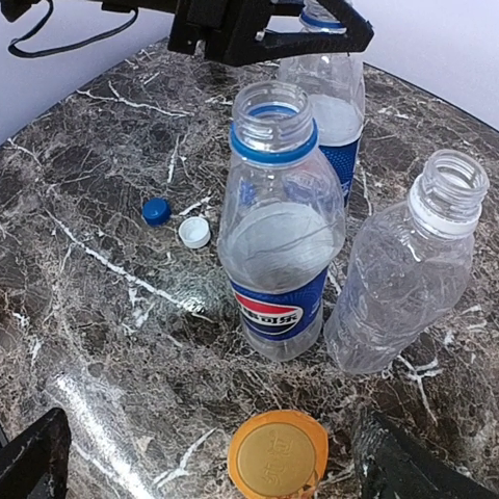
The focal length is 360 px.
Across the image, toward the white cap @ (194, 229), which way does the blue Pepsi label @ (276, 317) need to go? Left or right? left
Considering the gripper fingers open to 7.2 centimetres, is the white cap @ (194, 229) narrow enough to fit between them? yes
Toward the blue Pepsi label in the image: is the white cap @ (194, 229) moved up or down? down
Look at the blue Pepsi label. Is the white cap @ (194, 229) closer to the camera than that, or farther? farther
